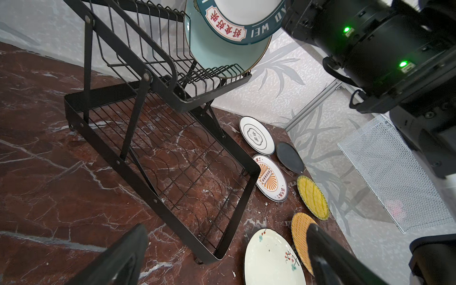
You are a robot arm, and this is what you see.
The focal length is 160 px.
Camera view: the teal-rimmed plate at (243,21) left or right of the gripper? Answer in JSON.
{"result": "right"}
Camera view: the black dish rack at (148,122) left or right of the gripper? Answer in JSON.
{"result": "left"}
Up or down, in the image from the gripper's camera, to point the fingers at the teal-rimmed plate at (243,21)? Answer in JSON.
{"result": "up"}
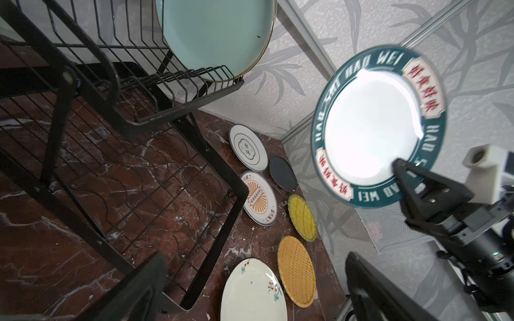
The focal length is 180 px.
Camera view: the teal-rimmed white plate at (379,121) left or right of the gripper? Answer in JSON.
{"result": "right"}
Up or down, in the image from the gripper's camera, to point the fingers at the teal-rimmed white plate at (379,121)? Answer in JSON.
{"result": "up"}
